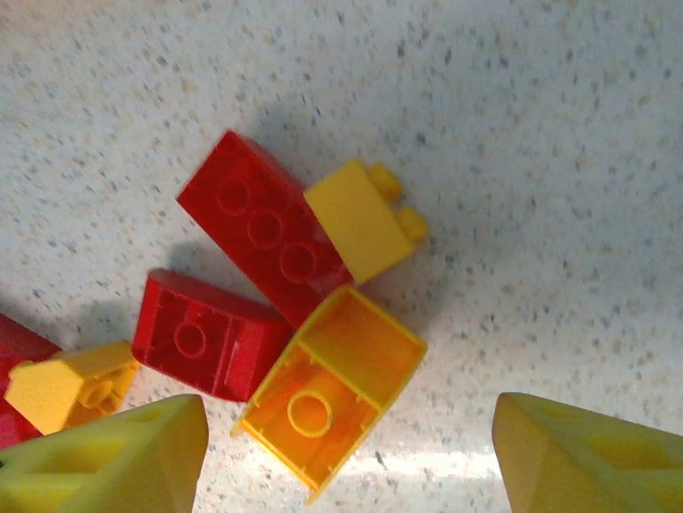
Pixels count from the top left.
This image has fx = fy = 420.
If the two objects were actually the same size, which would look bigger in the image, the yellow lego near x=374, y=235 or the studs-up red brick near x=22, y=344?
the yellow lego
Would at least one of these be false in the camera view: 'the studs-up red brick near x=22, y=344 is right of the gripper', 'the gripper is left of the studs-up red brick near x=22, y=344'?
yes
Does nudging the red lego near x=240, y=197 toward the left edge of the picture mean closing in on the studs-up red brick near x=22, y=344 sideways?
yes
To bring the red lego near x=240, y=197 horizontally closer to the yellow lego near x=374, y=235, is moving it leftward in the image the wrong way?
yes
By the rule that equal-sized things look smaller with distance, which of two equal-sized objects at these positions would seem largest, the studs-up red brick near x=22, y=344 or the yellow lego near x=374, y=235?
the yellow lego
